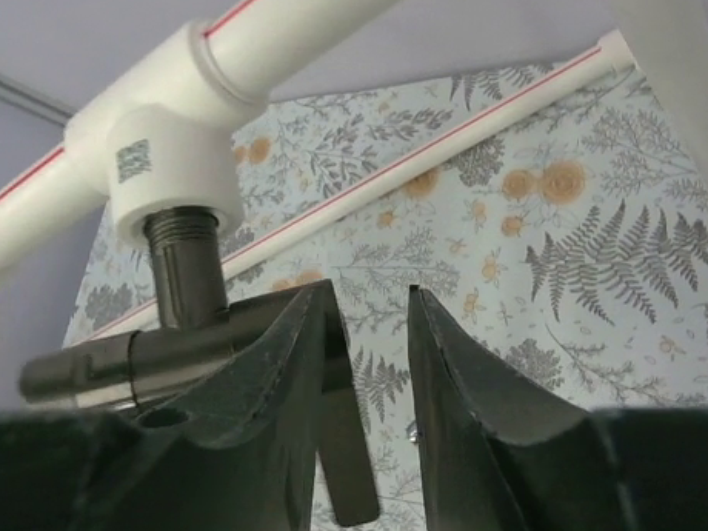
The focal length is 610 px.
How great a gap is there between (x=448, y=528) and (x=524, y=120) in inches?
20.37

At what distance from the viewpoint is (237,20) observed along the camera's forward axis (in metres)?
0.162

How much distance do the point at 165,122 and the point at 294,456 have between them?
4.47 inches

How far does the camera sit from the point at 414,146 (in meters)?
0.621

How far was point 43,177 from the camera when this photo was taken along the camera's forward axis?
204mm

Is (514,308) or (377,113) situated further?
(377,113)

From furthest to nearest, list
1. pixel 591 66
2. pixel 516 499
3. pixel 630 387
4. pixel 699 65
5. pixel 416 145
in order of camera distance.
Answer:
1. pixel 416 145
2. pixel 591 66
3. pixel 630 387
4. pixel 699 65
5. pixel 516 499

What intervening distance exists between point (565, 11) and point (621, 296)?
0.794ft

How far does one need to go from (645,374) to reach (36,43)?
791 mm

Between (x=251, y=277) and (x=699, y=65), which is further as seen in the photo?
(x=251, y=277)

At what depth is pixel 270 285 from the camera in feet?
2.285

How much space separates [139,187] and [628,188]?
16.52 inches

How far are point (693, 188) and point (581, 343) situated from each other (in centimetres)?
14.6

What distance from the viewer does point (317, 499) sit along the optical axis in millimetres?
582

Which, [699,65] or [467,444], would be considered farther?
[699,65]

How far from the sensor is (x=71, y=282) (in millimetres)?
1001

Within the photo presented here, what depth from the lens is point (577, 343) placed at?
0.470 meters

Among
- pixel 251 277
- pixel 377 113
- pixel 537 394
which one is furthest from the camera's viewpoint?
pixel 251 277

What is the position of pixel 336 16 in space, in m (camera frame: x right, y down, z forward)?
(-0.005, -0.065, 0.154)

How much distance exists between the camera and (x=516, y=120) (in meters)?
0.542

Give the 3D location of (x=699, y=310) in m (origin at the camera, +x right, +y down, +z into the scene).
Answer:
(0.248, 0.032, 0.424)

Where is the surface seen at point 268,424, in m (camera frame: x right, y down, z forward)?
(-0.010, 0.019, 0.073)

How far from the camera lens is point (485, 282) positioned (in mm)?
532
